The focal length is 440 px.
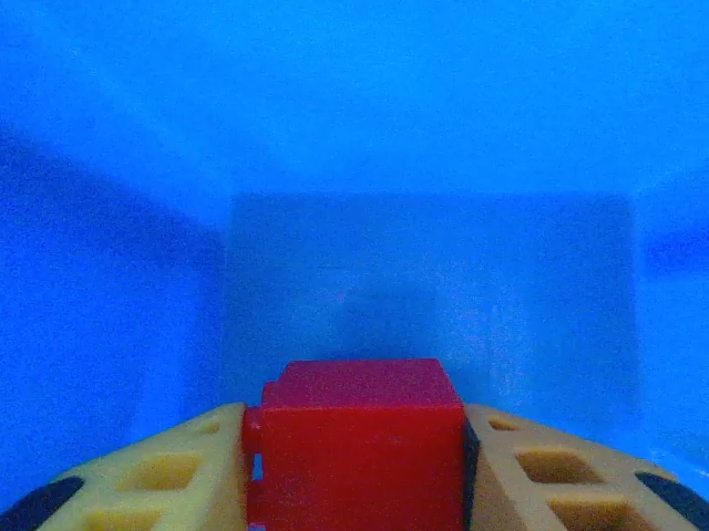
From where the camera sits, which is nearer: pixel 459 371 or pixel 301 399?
pixel 301 399

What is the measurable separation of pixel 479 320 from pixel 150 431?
0.094 metres

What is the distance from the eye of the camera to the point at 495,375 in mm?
130

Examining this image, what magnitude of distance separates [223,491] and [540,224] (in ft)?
0.377

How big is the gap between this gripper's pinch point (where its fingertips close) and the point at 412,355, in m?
0.044

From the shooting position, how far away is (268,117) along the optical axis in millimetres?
101

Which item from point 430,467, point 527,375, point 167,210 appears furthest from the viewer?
point 527,375

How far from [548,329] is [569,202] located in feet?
0.129

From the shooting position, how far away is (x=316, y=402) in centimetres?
8.0

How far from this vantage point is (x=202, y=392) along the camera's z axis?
0.125m

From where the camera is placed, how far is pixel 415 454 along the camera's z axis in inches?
3.07

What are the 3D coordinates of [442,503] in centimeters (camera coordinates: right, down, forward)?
(1.7, 4.3, 7.8)

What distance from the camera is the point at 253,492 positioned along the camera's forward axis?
0.074m

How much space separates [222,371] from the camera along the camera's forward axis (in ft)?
0.446

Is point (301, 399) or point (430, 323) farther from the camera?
point (430, 323)

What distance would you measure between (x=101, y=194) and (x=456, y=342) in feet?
0.332

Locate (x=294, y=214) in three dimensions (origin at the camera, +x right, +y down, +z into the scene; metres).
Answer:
(-0.018, -0.017, 0.140)

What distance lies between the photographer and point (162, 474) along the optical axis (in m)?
0.070

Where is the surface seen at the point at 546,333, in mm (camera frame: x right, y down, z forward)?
(59, 20, 130)

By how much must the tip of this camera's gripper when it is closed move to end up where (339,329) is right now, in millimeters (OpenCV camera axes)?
(-5, -16, 42)

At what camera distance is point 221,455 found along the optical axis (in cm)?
6.9

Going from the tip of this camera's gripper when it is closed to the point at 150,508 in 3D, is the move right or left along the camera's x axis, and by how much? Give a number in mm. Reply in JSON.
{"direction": "left", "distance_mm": 28}

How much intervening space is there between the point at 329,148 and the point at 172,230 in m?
0.045

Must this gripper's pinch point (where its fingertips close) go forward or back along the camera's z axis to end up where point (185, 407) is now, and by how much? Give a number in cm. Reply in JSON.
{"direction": "forward", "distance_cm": 2.4}

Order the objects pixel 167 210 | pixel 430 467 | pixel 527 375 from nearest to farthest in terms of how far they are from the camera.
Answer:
pixel 430 467 → pixel 167 210 → pixel 527 375

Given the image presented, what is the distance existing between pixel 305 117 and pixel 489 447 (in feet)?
0.256

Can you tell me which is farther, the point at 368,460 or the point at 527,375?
the point at 527,375
